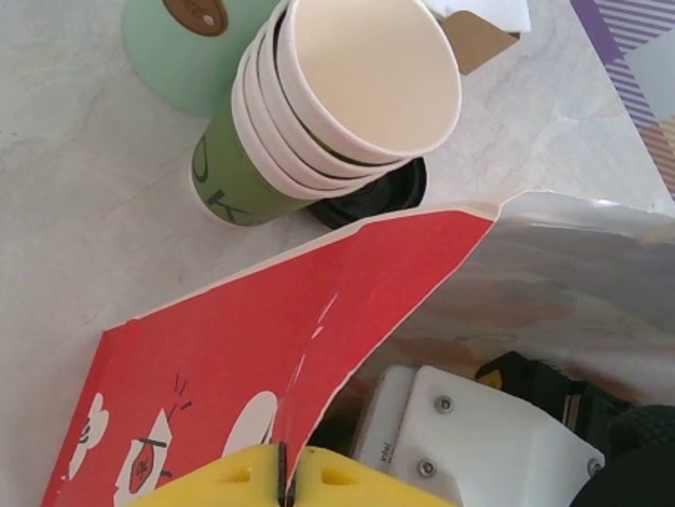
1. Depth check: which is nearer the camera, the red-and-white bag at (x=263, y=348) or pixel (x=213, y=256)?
Looks like the red-and-white bag at (x=263, y=348).
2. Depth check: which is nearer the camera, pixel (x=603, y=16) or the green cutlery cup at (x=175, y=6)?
Looks like the green cutlery cup at (x=175, y=6).
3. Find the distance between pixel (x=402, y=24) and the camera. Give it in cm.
26.9 cm or so.
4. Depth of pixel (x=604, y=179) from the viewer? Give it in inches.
Maybe 23.6 in.
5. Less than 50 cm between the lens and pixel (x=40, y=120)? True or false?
True
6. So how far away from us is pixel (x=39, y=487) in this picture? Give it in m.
0.270 m, roughly.
